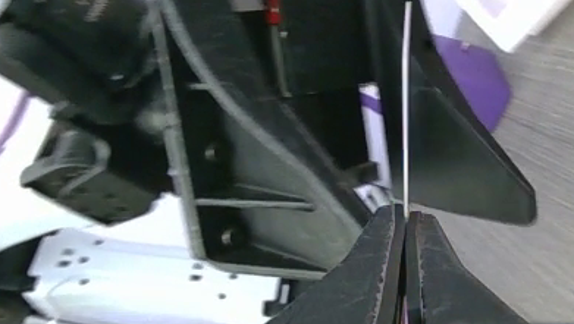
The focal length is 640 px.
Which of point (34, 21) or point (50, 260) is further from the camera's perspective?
point (50, 260)

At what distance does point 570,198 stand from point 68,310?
1.315 ft

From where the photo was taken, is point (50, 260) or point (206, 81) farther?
point (50, 260)

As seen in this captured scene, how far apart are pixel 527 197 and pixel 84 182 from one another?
0.756 feet

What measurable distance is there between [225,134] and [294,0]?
0.186 feet

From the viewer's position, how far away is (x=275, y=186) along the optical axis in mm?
211

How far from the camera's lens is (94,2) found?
11.06 inches

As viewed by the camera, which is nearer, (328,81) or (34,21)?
(328,81)

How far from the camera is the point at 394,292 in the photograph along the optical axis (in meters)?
0.093

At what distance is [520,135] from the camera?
52.2cm

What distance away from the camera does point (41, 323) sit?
562 millimetres

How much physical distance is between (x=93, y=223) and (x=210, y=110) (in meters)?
0.189

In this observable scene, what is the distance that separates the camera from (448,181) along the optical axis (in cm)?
22.9

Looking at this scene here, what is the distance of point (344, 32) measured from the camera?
0.249m

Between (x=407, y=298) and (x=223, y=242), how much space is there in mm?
137

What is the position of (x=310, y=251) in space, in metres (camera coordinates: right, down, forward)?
(0.008, 0.028, 0.205)

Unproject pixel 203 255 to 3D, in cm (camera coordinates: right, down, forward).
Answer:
(-2.6, 3.1, 22.2)

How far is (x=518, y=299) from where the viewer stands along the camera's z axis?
455mm

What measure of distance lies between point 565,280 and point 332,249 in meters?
0.279

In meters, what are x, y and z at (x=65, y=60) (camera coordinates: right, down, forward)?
(-0.089, -0.042, 0.285)

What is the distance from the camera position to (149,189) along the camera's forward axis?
0.346 meters

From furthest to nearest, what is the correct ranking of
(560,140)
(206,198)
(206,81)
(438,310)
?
(560,140), (206,198), (206,81), (438,310)

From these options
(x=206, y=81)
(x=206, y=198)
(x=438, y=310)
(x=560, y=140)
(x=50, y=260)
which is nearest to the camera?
(x=438, y=310)
